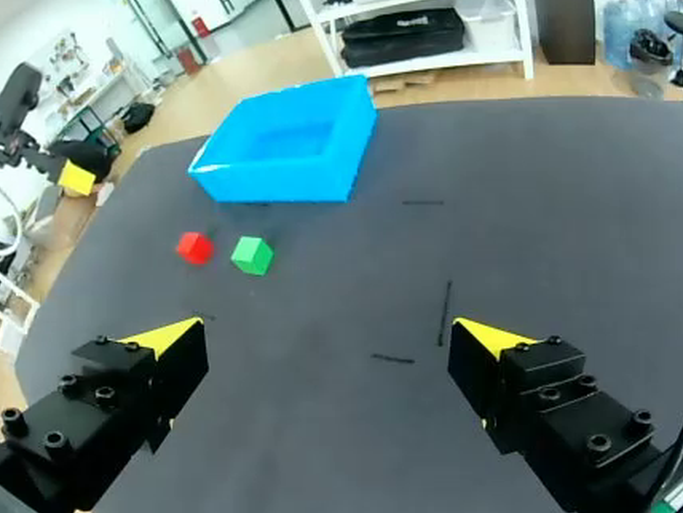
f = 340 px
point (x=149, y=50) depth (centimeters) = 315
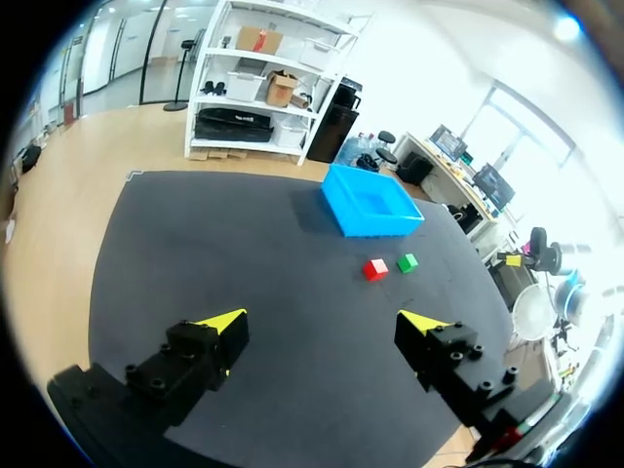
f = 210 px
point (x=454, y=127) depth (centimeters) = 259
